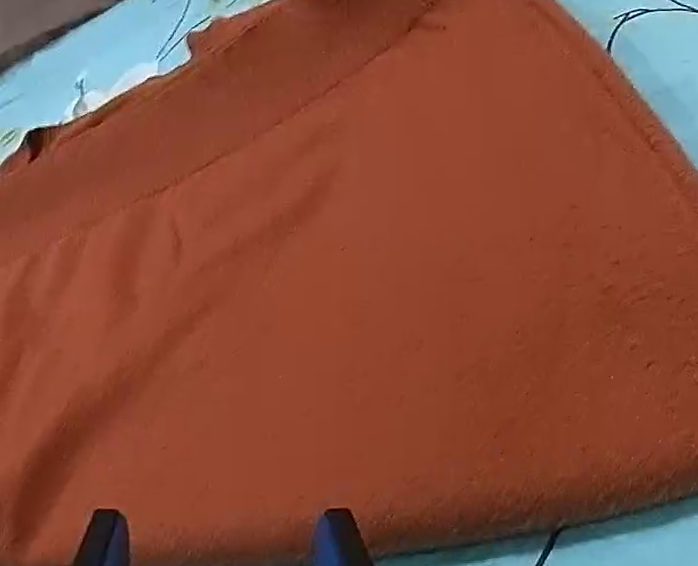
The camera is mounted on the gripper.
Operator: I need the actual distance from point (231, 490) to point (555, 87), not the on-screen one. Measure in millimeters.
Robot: Roughly 157 millimeters
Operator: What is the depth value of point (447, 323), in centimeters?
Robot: Roughly 16.4 centimeters
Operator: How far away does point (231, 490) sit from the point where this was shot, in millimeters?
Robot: Roughly 159 millimeters
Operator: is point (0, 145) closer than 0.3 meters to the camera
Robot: No
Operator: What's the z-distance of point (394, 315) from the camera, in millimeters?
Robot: Roughly 175 millimeters
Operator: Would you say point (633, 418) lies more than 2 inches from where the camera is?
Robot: Yes
